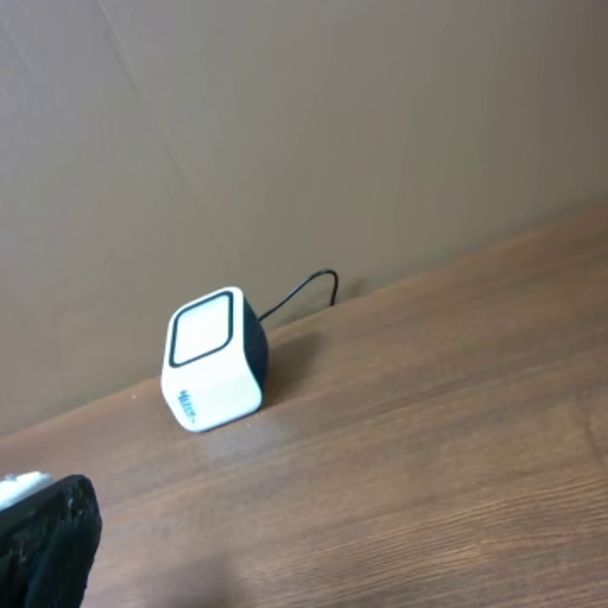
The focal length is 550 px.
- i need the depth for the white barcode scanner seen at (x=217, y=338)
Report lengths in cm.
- Depth: 52.2 cm.
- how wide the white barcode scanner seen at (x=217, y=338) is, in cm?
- 10.8 cm wide.
